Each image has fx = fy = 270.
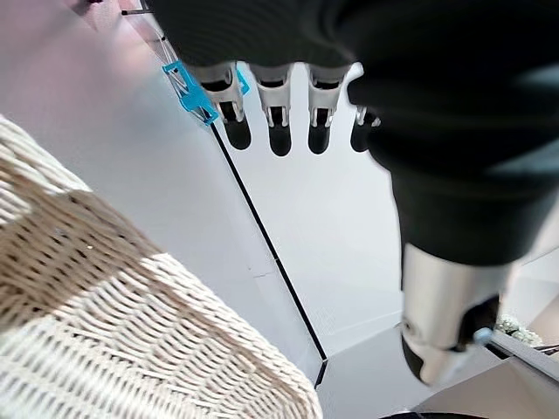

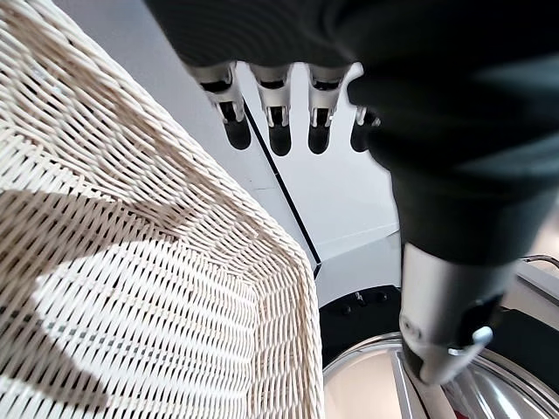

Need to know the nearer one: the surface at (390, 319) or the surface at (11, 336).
surface at (11, 336)

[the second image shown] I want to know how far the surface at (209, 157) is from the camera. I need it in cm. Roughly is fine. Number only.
20

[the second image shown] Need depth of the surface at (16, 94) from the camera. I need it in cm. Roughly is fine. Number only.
14

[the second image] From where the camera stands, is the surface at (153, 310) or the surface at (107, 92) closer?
surface at (107, 92)

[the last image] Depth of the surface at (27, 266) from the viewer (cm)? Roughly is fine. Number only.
14

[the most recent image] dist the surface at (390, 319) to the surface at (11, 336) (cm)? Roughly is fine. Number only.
36

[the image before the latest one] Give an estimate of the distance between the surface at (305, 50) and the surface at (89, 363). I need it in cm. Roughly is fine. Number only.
17

